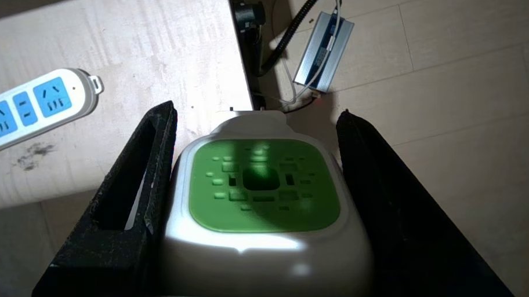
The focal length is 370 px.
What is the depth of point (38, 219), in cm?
131.7
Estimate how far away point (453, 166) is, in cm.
113.8
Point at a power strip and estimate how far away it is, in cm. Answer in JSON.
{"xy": [55, 99], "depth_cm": 41.4}
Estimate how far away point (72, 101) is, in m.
0.413
